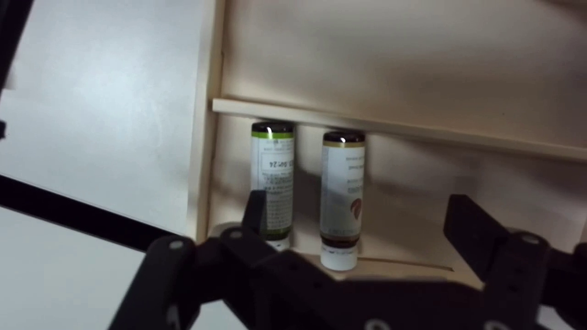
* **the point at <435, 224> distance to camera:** 22 cm
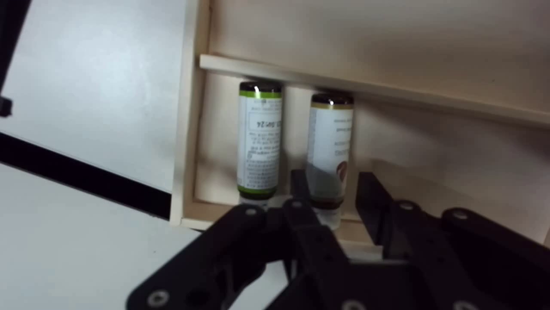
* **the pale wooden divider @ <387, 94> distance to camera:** 18 cm
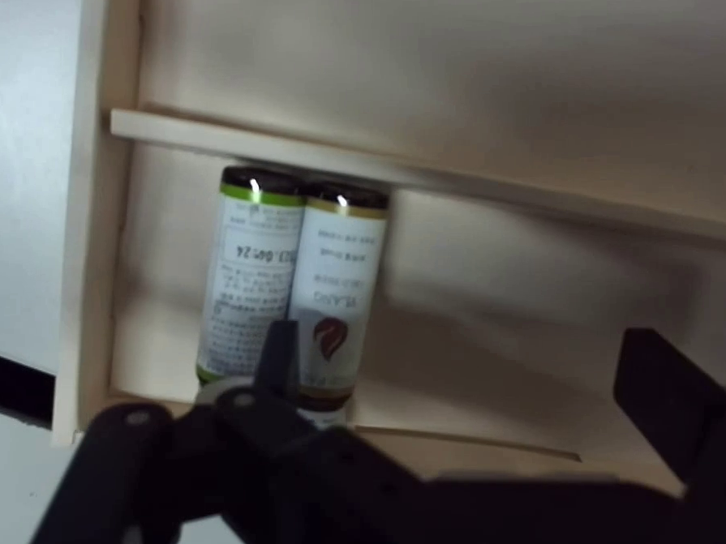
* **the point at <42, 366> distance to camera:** 19 cm
